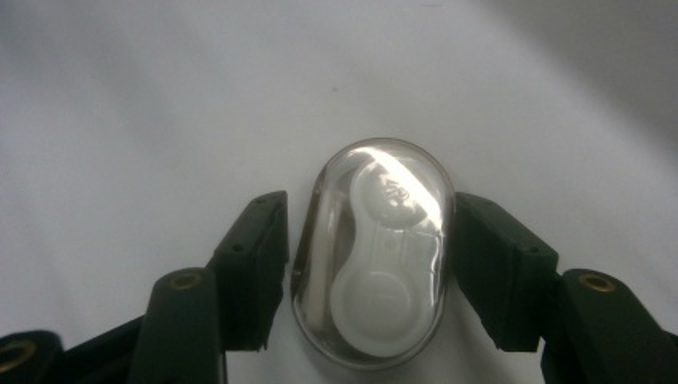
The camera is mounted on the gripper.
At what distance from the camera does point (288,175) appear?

about 12.3 centimetres

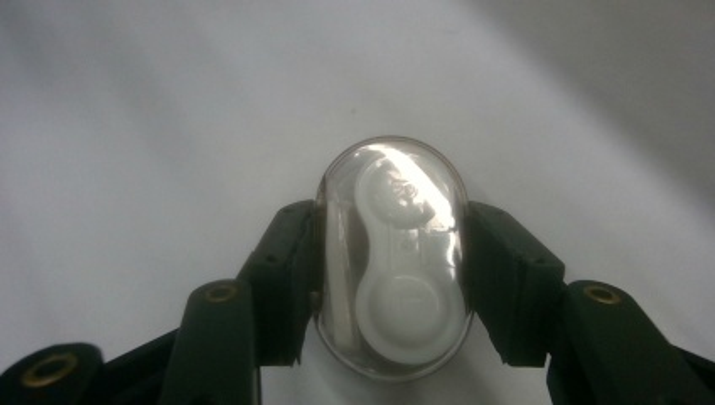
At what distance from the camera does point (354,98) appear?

about 14.0 centimetres

